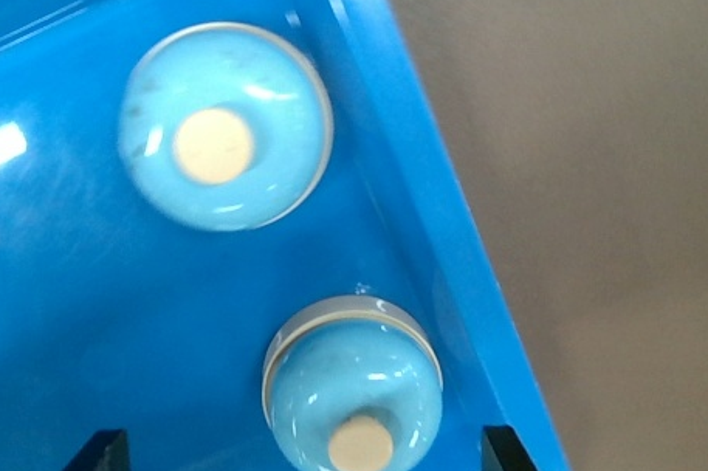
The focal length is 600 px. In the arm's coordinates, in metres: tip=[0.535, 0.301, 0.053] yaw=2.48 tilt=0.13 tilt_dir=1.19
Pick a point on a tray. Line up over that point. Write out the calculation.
Tray: at (33, 310)
Going straight down, the gripper lands at: (306, 393)
Offset right in the image: about -0.094 m
Offset up in the image: about 0.020 m
Image right, in the arm's axes = (cos(yaw), sin(yaw)) = (cos(2.48), sin(2.48)) = (-0.789, 0.614)
Image up, in the arm's axes = (-sin(yaw), cos(yaw)) = (-0.614, -0.789)
Move = offset right * image right + offset up * image up = -0.094 * (-0.789, 0.614) + 0.020 * (-0.614, -0.789) = (0.062, -0.073) m
Goal = tip + move = (0.535, 0.301) + (0.062, -0.073) = (0.597, 0.228) m
Length of the move = sqrt(0.062^2 + (-0.073)^2) = 0.096 m
Lined up before moving (within 0.02 m)? 0.096 >= 0.02, so no
